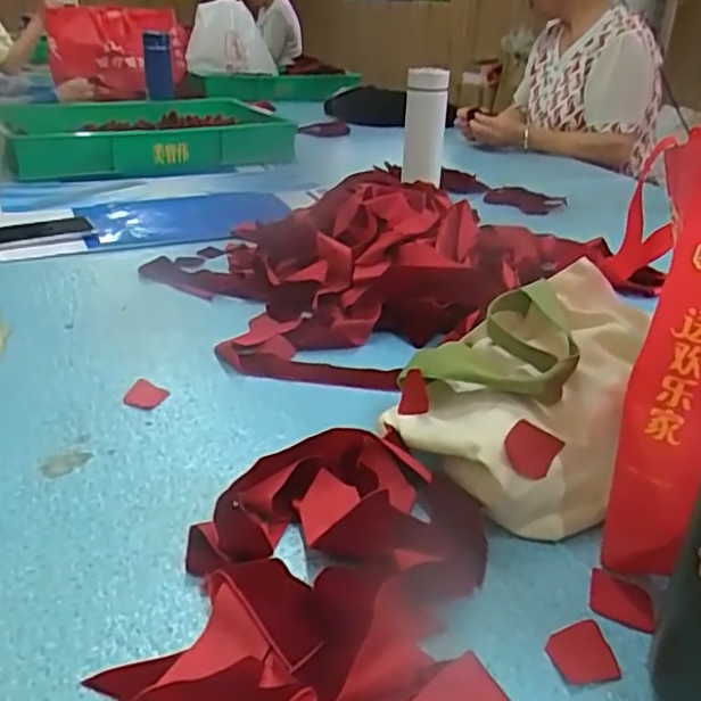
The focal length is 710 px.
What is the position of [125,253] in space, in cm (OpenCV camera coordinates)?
(-29.7, -12.9, 93.6)

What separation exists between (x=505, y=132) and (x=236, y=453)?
1273mm

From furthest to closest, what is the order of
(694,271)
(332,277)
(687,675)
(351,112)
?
(351,112)
(332,277)
(694,271)
(687,675)

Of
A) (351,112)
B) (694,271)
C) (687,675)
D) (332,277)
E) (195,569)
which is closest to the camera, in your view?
(687,675)

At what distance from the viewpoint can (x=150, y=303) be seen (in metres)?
0.789

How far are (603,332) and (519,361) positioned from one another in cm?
6.6

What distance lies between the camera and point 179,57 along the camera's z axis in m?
2.263

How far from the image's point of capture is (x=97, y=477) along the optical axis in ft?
1.660

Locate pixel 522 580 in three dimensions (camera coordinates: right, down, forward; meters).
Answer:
(0.103, 0.138, 0.423)

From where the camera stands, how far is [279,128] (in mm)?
1445

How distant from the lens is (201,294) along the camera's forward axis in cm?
82.7

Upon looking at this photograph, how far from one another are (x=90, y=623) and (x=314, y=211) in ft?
2.210

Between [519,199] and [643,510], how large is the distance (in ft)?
2.915

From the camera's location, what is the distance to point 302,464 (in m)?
0.480

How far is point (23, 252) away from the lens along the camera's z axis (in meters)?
0.932

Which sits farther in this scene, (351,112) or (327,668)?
(351,112)

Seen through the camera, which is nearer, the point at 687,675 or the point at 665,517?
the point at 687,675

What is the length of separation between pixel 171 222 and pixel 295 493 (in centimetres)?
69.9

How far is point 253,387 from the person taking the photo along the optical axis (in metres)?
0.632

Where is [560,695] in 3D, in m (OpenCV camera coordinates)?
(0.106, 0.174, 0.356)

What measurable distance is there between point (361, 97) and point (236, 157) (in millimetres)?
711

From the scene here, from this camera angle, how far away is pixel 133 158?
129.6cm

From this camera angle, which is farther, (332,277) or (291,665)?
(332,277)
